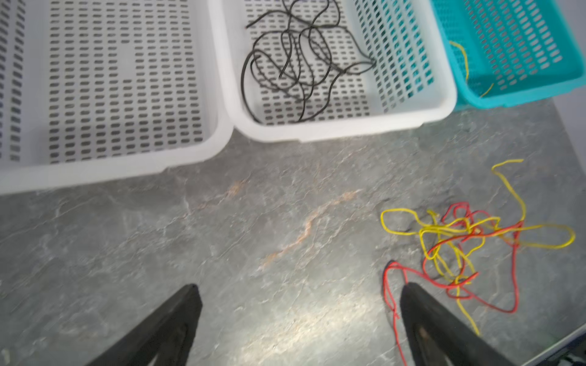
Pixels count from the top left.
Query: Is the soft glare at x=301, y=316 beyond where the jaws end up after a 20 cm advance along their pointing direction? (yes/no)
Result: No.
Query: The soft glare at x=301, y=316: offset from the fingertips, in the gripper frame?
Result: Right: 0.7 cm / down: 17.9 cm / forward: 10.3 cm.
